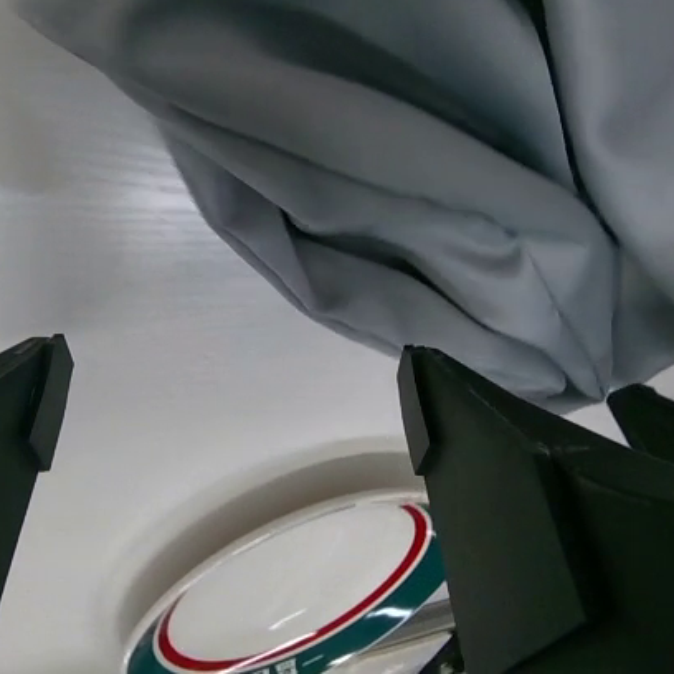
[INFO] the plate near (301, 595) L-R distance from jaws (millimetres; positive means right): 32
[INFO] distance camera to the plate near (301, 595) (millimetres): 374
